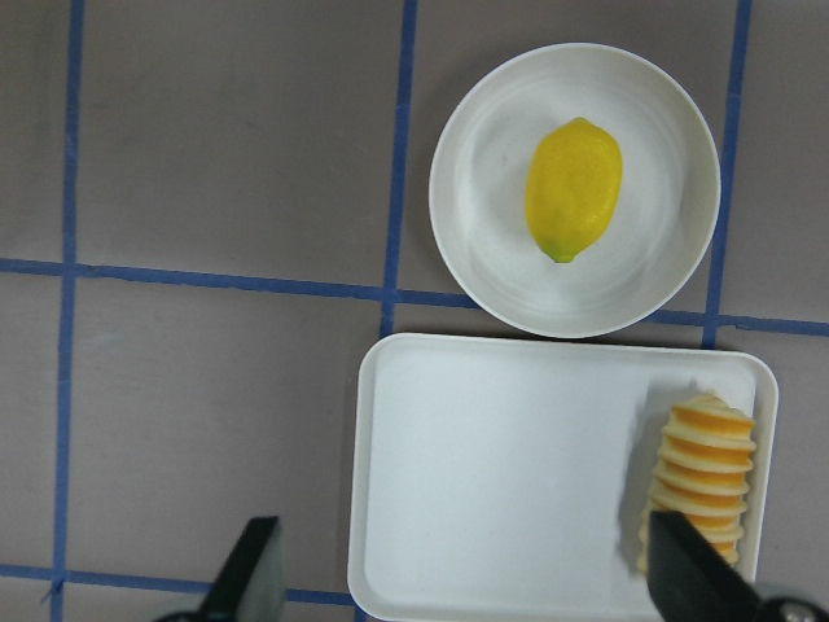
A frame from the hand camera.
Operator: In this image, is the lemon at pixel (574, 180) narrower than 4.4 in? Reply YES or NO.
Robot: YES
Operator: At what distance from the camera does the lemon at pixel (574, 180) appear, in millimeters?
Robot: 376 mm
